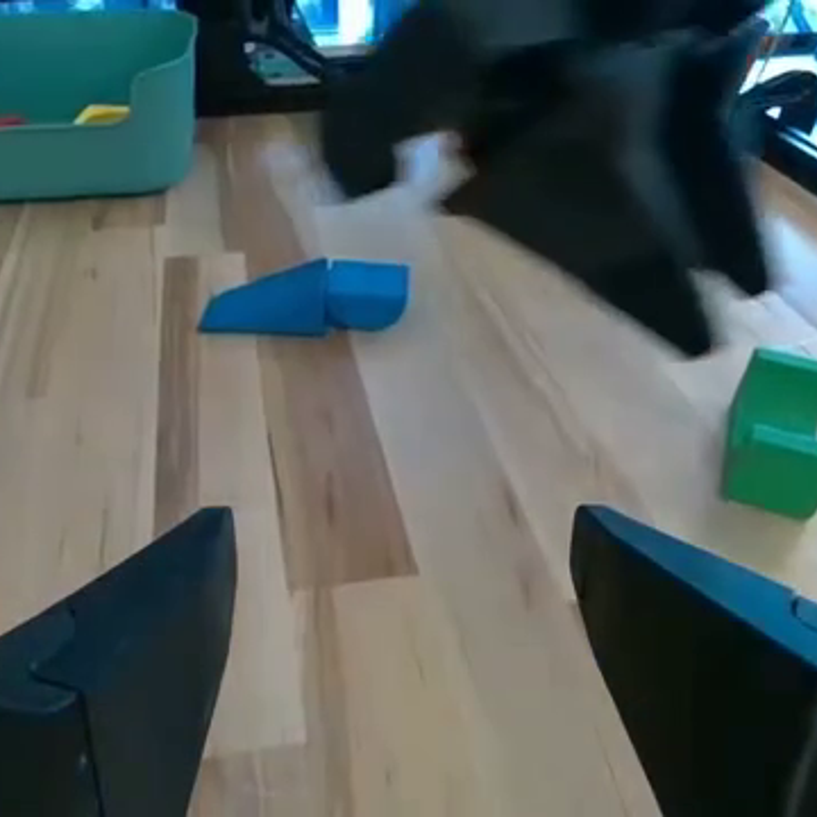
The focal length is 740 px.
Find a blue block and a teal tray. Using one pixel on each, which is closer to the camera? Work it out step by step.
Blue block: pixel (366, 282), depth ≈ 34.3 cm
Teal tray: pixel (39, 66), depth ≈ 51.2 cm
Comparison: 34.3 < 51.2
Closer to the camera: blue block
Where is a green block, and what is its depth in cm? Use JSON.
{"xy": [779, 464], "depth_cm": 25.1}
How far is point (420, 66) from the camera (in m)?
0.142
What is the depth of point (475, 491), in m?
0.272
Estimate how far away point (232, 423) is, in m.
0.300
